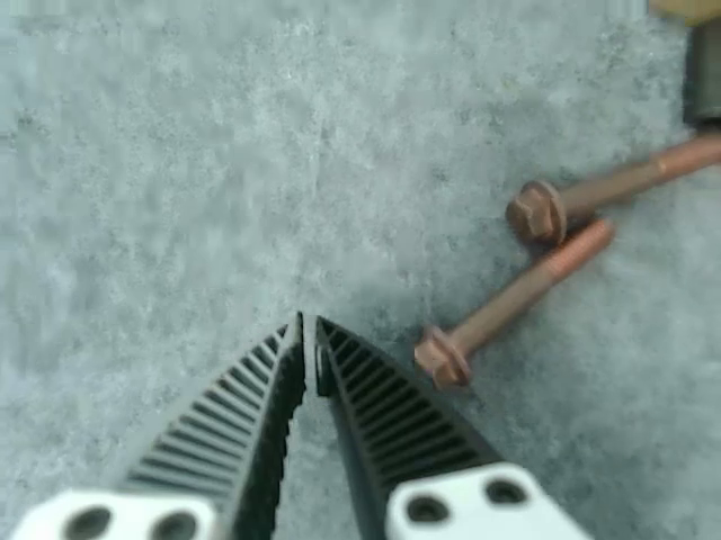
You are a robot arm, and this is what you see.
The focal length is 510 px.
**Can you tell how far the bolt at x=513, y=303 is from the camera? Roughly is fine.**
141 mm

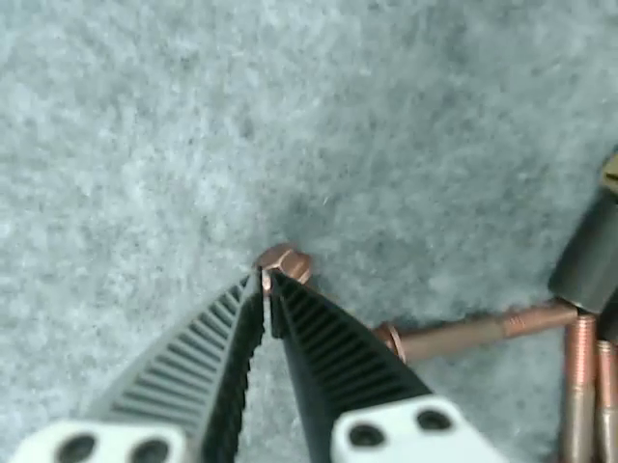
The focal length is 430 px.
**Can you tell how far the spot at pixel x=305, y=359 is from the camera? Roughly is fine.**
95 mm

